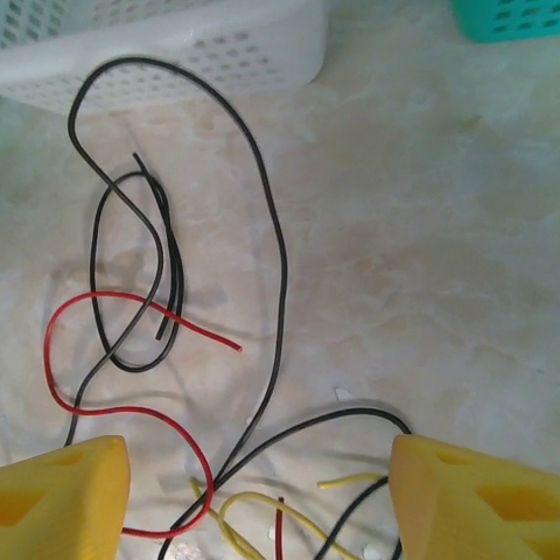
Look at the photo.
Prompt: Which side is the white basket at (27, 51) on compared to the teal basket at (485, 20) in the image, right or left?
Response: left

Prompt: Should the gripper move up or down in the image if it needs to get closer to the white basket at (27, 51)?
Response: up

